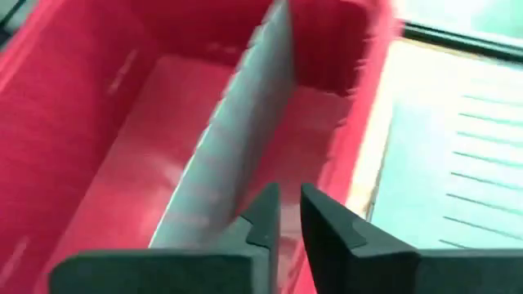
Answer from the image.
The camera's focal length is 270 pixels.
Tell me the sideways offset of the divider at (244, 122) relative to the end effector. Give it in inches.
1.3 in to the left
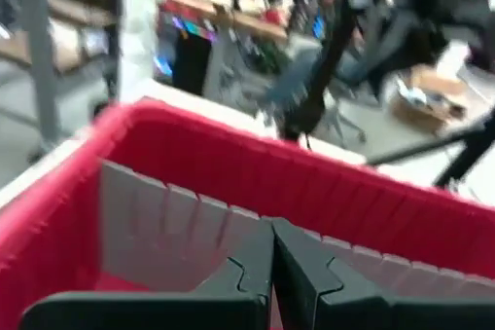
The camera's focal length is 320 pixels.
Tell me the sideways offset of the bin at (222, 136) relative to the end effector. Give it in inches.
1.5 in to the left
